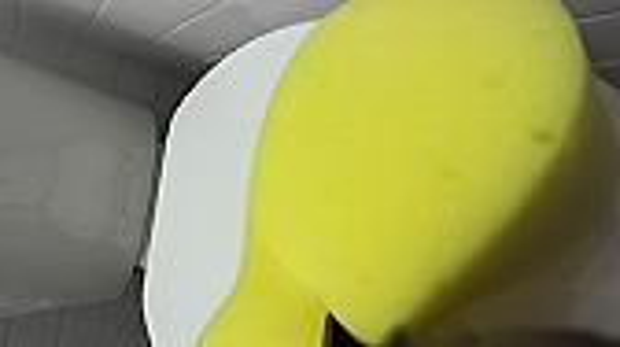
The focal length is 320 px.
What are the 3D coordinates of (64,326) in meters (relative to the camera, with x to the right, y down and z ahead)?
(-0.471, 0.300, 0.637)

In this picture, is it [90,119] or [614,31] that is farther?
[90,119]

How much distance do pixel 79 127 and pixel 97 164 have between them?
0.164 feet

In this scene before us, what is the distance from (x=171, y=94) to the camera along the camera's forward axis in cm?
68.9

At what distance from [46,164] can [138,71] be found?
12.91 inches

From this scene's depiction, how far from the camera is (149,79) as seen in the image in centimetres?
65.8

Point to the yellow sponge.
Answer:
[415, 160]

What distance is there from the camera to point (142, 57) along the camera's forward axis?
604 mm

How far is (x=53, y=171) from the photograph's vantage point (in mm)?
384

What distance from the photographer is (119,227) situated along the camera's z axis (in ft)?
1.396

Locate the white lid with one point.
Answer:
[193,208]

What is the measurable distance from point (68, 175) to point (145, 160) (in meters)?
0.090

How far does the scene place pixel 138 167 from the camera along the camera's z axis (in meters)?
0.440

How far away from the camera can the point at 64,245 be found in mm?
391

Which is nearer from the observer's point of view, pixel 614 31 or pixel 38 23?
pixel 614 31

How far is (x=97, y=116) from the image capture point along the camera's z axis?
1.357 feet

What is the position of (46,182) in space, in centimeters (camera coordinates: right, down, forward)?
(-30.3, 0.8, 38.0)

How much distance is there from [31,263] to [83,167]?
4.85 inches

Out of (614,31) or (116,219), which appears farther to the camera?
(116,219)
